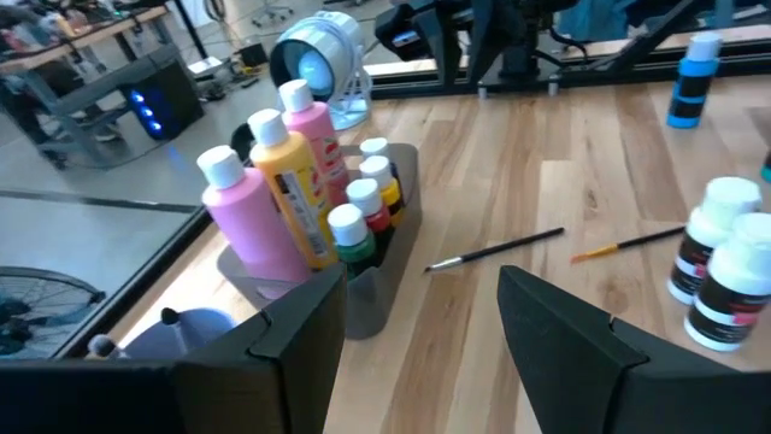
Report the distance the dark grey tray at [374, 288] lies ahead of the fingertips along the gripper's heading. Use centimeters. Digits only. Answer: 16.9
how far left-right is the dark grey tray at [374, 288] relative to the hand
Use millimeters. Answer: left by 21
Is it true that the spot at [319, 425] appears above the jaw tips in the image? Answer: No.
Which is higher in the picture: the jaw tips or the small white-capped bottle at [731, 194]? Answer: The small white-capped bottle at [731, 194].
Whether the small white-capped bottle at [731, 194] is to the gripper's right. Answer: Yes.
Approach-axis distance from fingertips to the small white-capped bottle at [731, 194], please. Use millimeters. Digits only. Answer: 132
